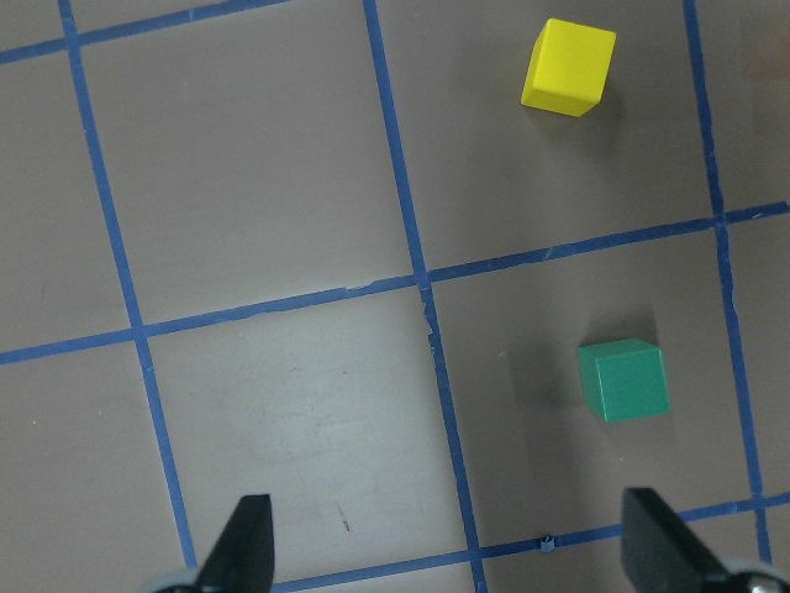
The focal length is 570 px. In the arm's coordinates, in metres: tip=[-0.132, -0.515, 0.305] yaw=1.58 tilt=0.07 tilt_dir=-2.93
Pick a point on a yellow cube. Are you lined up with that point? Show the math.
Yellow cube: at (572, 54)
Spot straight below the gripper: (422, 353)
Offset right in the picture ≈ 0.107 m
Offset up in the picture ≈ 0.215 m
Picture right, in the arm's axes = (cos(yaw), sin(yaw)) = (cos(1.58), sin(1.58)) = (-0.009, 1.000)
Picture up, in the arm's axes = (-sin(yaw), cos(yaw)) = (-1.000, -0.009)
Move = offset right × picture right + offset up × picture up = 0.107 × (-0.009, 1.000) + 0.215 × (-1.000, -0.009) = (-0.216, 0.105) m
Goal = tip + move = (-0.132, -0.515) + (-0.216, 0.105) = (-0.348, -0.410) m
Length of the move = √((-0.216)² + 0.105²) = 0.240 m
Lined up (within 0.02 m)? 0.240 ≥ 0.02, so no
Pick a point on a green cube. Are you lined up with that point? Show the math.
Green cube: at (623, 377)
Spot straight below the gripper: (422, 353)
Offset right in the picture ≈ 0.147 m
Offset up in the picture ≈ -0.014 m
Picture right, in the arm's axes = (cos(yaw), sin(yaw)) = (cos(1.58), sin(1.58)) = (-0.009, 1.000)
Picture up, in the arm's axes = (-sin(yaw), cos(yaw)) = (-1.000, -0.009)
Move = offset right × picture right + offset up × picture up = 0.147 × (-0.009, 1.000) + (-0.014) × (-1.000, -0.009) = (0.013, 0.147) m
Goal = tip + move = (-0.132, -0.515) + (0.013, 0.147) = (-0.119, -0.368) m
Length of the move = √(0.013² + 0.147²) = 0.148 m
Lined up (within 0.02 m)? 0.148 ≥ 0.02, so no
